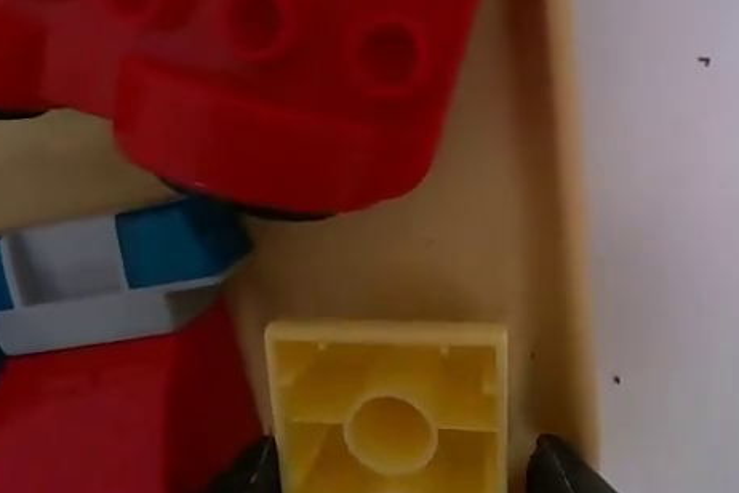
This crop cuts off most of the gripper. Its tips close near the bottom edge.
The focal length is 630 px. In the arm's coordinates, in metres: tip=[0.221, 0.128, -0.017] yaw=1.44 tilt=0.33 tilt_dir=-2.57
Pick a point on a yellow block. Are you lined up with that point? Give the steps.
Yellow block: pixel (471, 456)
Spot straight below the gripper: (404, 472)
Error right in the picture: about 0.011 m
Error up in the picture: about 0.007 m
Picture right, in the arm's axes = (cos(yaw), sin(yaw)) = (cos(1.44), sin(1.44)) = (0.130, 0.991)
Picture up, in the arm's axes = (-sin(yaw), cos(yaw)) = (-0.991, 0.130)
Move = error right * picture right + error up * picture up = 0.011 * (0.130, 0.991) + 0.007 * (-0.991, 0.130) = (-0.006, 0.012) m
New position = tip + move = (0.221, 0.128) + (-0.006, 0.012) = (0.215, 0.140) m
Distance to move = sqrt((-0.006)^2 + 0.012^2) = 0.013 m
Lined up (within 0.02 m)? 0.013 < 0.02, so yes
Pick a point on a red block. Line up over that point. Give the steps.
Red block: pixel (75, 450)
Spot straight below the gripper: (404, 472)
Error right in the picture: about -0.044 m
Error up in the picture: about 0.007 m
Picture right, in the arm's axes = (cos(yaw), sin(yaw)) = (cos(1.44), sin(1.44)) = (0.130, 0.991)
Picture up, in the arm's axes = (-sin(yaw), cos(yaw)) = (-0.991, 0.130)
Move = error right * picture right + error up * picture up = -0.044 * (0.130, 0.991) + 0.007 * (-0.991, 0.130) = (-0.013, -0.043) m
New position = tip + move = (0.221, 0.128) + (-0.013, -0.043) = (0.208, 0.085) m
Distance to move = sqrt((-0.013)^2 + (-0.043)^2) = 0.045 m
Lined up already (within 0.02 m)? 0.045 >= 0.02, so no
